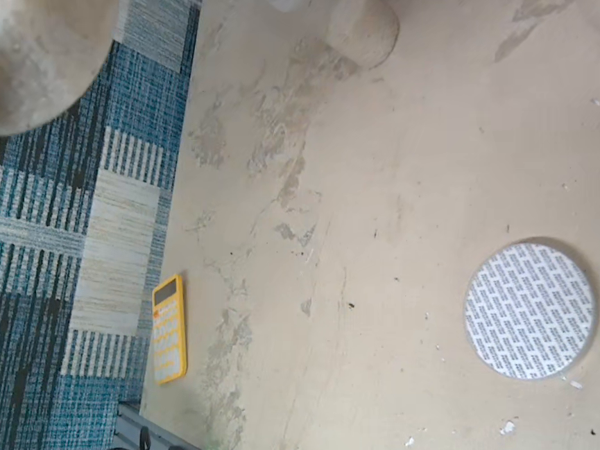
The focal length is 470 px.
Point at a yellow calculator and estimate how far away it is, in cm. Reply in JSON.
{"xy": [168, 299], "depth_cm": 70.1}
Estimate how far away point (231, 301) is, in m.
0.59
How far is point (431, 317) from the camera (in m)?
0.37
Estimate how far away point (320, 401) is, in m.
0.45
